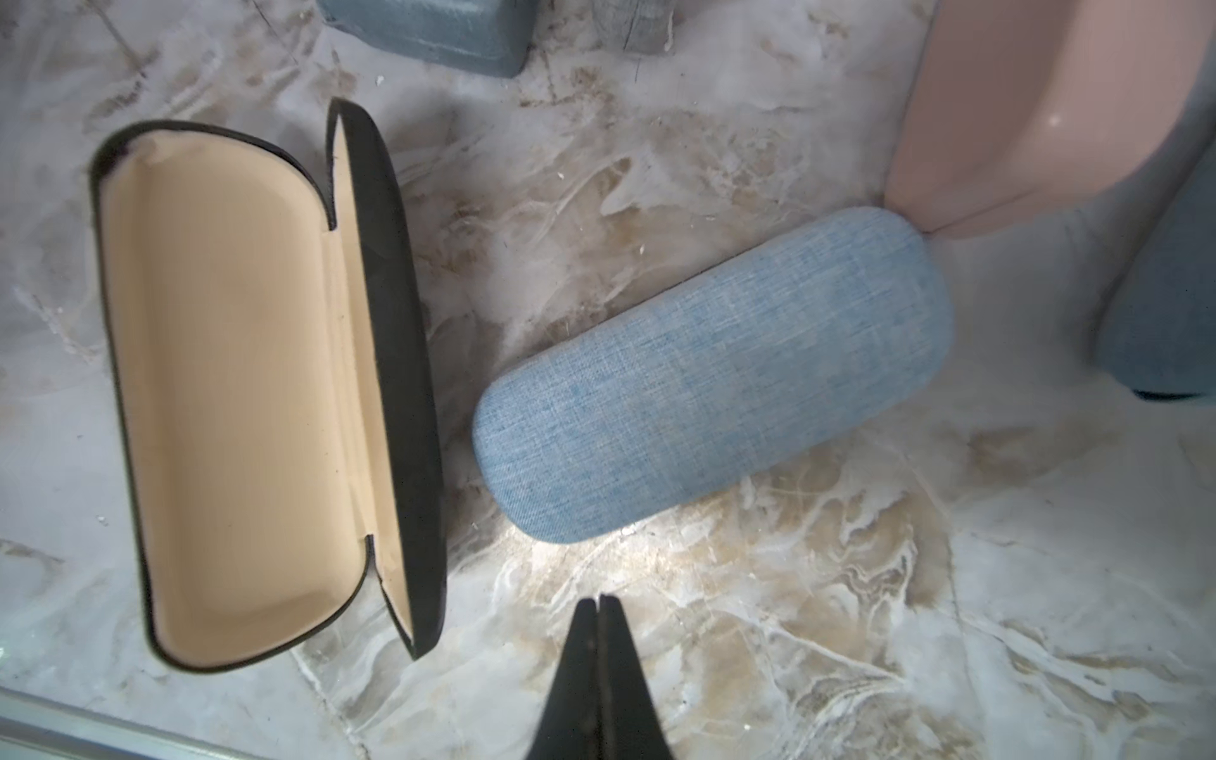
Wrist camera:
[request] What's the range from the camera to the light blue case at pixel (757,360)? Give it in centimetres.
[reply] Depth: 12.7 centimetres.
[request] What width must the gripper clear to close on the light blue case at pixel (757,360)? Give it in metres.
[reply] I'd estimate 0.059 metres.
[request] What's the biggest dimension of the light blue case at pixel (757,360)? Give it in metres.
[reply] I'd say 0.154 metres.
